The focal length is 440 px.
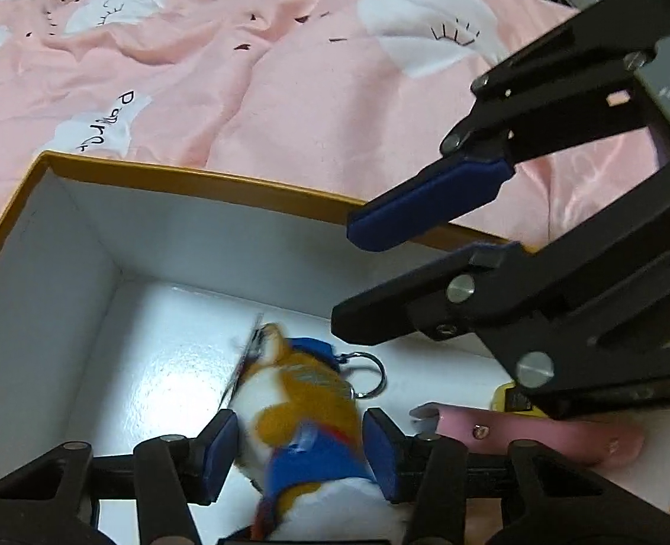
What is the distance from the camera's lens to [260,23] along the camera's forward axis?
0.33 meters

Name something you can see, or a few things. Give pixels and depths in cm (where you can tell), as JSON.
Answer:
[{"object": "blurred plush", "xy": [302, 422], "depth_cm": 12.9}, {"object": "box", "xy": [6, 250], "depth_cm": 15.2}, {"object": "pink strap", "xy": [539, 437]}, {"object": "keyring", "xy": [369, 375]}]

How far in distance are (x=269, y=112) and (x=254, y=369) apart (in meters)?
0.16

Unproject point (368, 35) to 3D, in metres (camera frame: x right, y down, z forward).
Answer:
(0.023, -0.156, 0.261)

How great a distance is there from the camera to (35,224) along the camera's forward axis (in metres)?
0.17

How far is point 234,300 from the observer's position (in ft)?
0.80

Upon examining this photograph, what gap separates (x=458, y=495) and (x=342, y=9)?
30.8cm

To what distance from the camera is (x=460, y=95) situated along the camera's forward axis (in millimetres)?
239

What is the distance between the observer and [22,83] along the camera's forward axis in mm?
423

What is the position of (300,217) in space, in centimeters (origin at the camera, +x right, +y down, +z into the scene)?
(-1.2, -2.0, 15.9)

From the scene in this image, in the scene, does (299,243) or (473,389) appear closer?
(299,243)

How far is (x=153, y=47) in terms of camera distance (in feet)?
1.40

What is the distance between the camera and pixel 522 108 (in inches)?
3.96

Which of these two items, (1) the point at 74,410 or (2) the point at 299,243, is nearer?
(2) the point at 299,243

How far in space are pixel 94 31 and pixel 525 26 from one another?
0.52 meters

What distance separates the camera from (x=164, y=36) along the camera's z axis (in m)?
0.44

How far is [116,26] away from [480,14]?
0.44m

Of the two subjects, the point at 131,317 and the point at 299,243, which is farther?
the point at 131,317
